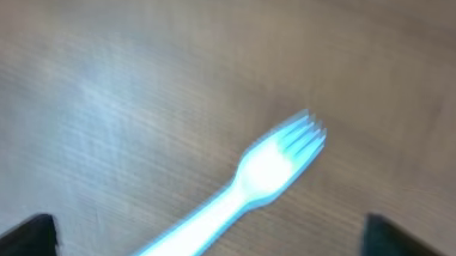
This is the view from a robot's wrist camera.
<question>What is the remaining forward travel for the fingers to reach the light blue plastic fork located at (280, 154), in metres? Number only.</question>
<answer>0.117</answer>
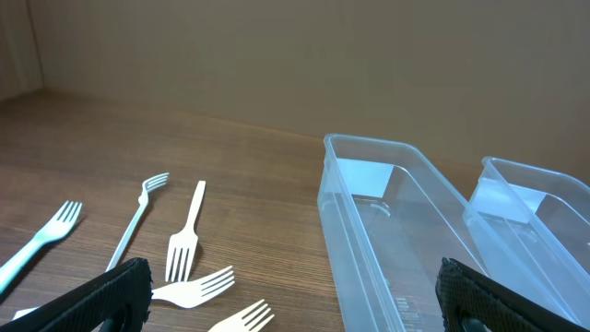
<question>What is the remaining forward travel for the fingers to reach the pale utensil located at (182, 240), in metres? Number only.</question>
<answer>0.181</answer>
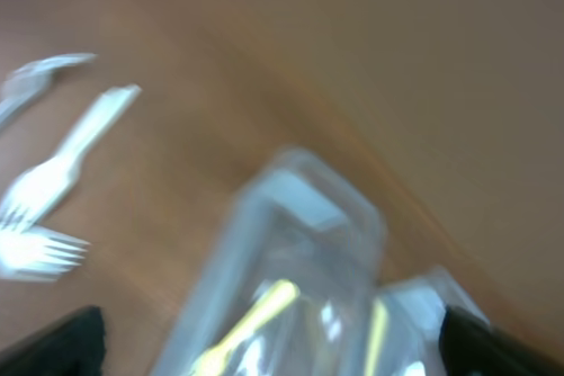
<question>What is the remaining forward travel for the fingers to reach the pale utensil located at (282, 294), in metres? Number only.</question>
<answer>0.252</answer>
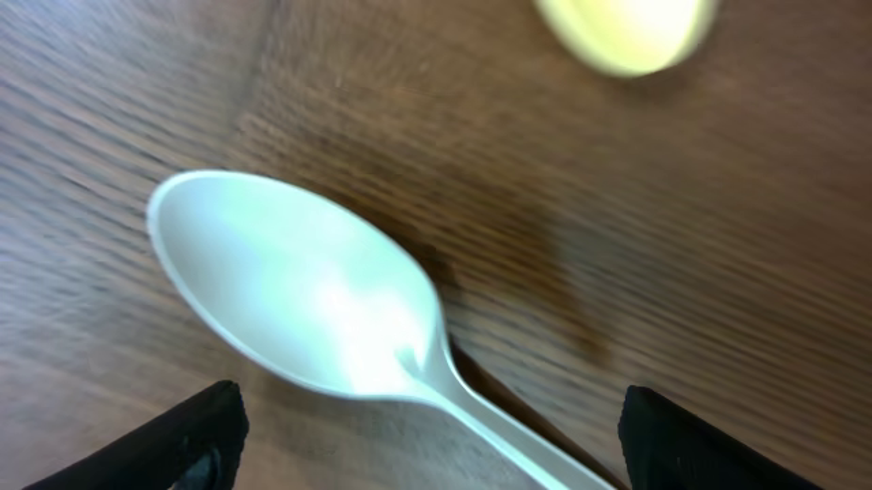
<question>What is the remaining forward travel for the fingers to reach the pale utensil located at (304, 286), in metres? Number only.</question>
<answer>0.005</answer>
